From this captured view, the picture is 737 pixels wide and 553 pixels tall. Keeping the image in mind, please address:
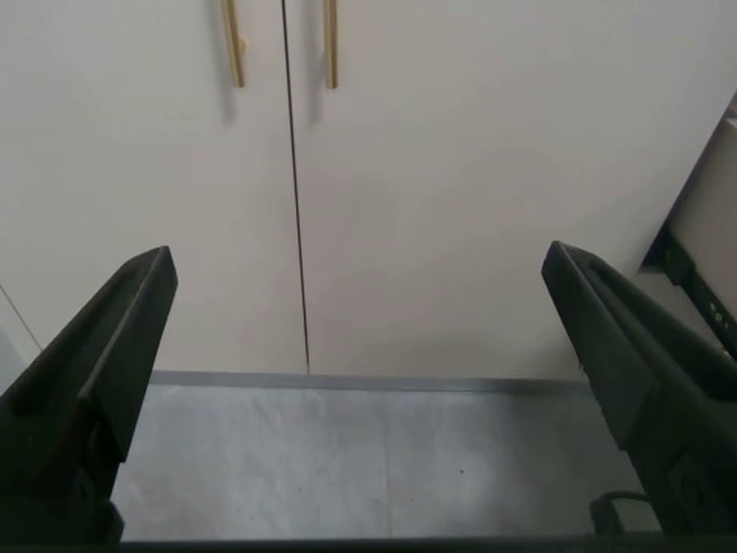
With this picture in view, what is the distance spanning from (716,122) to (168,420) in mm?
851

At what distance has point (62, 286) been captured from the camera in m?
0.624

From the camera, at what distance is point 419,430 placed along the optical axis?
2.779 feet

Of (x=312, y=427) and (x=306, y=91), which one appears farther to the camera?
(x=312, y=427)

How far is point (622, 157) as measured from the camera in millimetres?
532

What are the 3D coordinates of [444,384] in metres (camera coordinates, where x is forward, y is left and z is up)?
(0.894, -0.131, -0.190)

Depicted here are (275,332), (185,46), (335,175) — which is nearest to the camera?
(185,46)

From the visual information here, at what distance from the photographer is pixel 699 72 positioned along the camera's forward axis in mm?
476

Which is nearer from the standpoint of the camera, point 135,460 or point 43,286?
point 43,286

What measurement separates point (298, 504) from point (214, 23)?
0.650 m

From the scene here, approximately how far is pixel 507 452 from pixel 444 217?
0.451 m

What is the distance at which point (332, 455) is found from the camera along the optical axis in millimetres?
808

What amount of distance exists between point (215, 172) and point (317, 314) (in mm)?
247

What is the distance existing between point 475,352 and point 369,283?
216mm

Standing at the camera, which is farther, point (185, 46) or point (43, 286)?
point (43, 286)

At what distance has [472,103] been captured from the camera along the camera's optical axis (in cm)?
48.4

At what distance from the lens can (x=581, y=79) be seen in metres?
0.473

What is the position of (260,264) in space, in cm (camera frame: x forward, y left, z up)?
(61.6, 13.5, 1.4)

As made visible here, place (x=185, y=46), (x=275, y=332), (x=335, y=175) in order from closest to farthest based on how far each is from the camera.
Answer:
1. (x=185, y=46)
2. (x=335, y=175)
3. (x=275, y=332)

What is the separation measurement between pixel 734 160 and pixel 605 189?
114 millimetres

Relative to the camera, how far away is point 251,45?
1.429 ft

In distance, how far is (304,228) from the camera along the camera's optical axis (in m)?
0.581

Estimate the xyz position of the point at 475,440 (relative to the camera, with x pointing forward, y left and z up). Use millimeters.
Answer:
(839, -174, -269)
